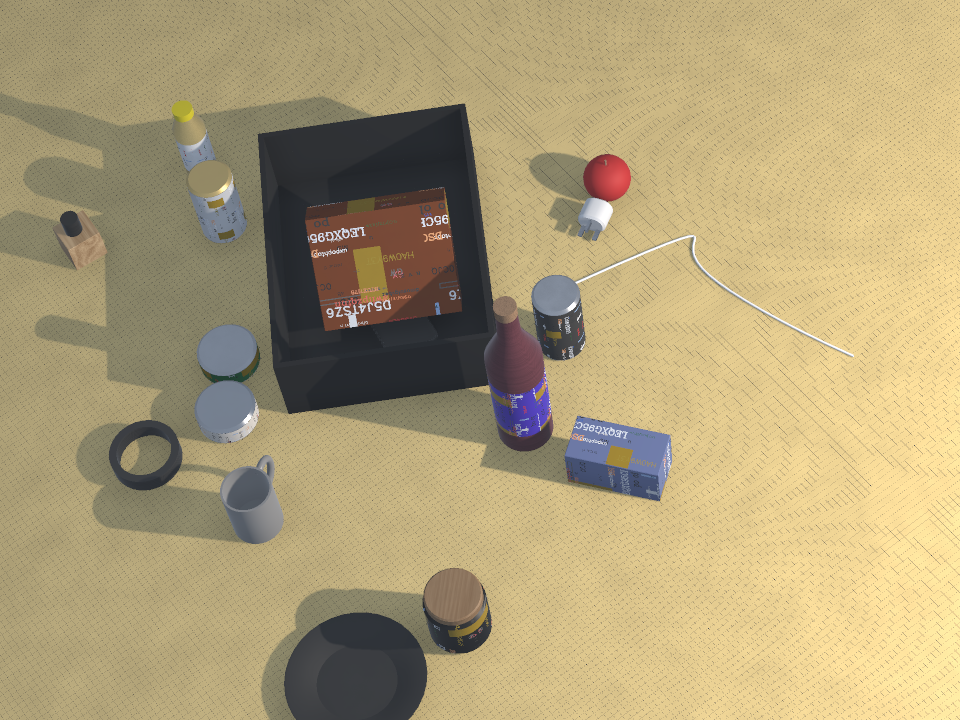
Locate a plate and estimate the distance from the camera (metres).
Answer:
[356, 670], 2.982 metres

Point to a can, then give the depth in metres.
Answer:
[226, 411], 3.174 metres

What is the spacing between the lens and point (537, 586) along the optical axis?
3.023 metres

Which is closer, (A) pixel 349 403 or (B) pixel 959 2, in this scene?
(A) pixel 349 403

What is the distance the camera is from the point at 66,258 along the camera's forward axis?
3384 mm

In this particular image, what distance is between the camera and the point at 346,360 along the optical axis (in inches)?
122.20

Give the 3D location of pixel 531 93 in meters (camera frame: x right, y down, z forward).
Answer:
(0.077, -0.397, 3.457)

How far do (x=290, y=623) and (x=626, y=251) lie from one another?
722 millimetres

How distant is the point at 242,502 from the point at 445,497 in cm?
27.4

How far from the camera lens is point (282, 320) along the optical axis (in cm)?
322.1

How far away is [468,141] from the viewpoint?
3270 millimetres

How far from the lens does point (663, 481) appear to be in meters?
3.062

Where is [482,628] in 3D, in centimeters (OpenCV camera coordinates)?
(0.3, 34.2, 295.0)

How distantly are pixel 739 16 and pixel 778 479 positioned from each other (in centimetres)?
79.8

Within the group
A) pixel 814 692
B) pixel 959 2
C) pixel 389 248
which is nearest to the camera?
pixel 814 692

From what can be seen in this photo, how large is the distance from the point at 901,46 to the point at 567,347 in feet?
2.368

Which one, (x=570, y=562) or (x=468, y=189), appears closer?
(x=570, y=562)

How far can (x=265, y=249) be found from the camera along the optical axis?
126.27 inches

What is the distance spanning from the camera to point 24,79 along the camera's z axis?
3.575m
